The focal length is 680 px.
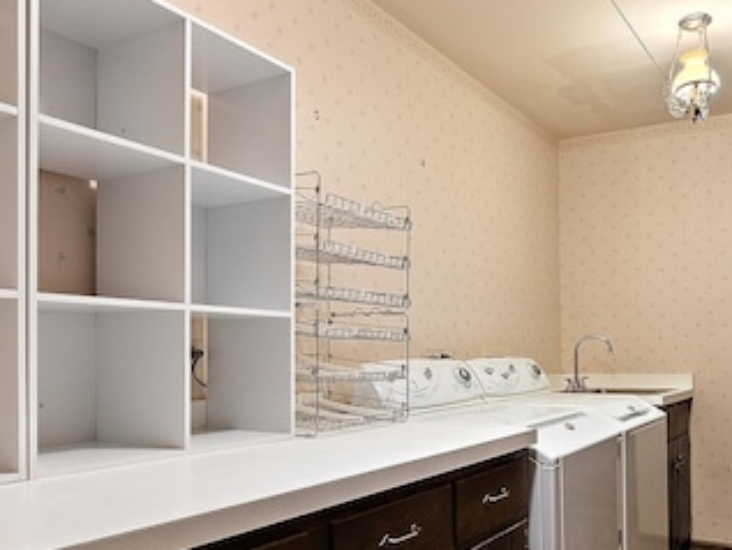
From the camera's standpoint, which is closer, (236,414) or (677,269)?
(236,414)

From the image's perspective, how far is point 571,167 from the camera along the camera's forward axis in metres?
4.40

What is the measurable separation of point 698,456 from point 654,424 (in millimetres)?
1310

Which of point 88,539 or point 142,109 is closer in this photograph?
point 88,539

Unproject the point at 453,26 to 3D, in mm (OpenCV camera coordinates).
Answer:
(388, -1022, 2963)

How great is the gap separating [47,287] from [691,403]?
3401 mm

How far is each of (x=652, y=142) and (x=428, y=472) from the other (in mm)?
3367

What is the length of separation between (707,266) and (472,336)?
62.7 inches

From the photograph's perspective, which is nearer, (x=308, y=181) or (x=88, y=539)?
(x=88, y=539)

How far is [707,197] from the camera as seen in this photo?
3.80 metres

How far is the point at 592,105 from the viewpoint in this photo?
12.4ft

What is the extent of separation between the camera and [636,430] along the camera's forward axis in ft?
8.10

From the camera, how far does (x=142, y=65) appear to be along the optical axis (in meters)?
1.75

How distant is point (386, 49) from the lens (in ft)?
9.45

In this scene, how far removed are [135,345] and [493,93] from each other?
259 centimetres

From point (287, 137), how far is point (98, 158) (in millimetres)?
486

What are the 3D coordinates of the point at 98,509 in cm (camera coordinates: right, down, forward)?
(-36, 32, 98)

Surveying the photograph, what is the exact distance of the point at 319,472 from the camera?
120 centimetres

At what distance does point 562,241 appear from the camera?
14.4ft

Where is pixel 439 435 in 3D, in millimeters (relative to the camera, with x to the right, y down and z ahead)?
(193, 414, 1713)

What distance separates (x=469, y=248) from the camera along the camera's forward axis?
3356mm

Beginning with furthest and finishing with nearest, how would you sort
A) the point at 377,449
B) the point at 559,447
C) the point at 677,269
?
the point at 677,269
the point at 559,447
the point at 377,449

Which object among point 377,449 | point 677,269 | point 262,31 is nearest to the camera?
point 377,449
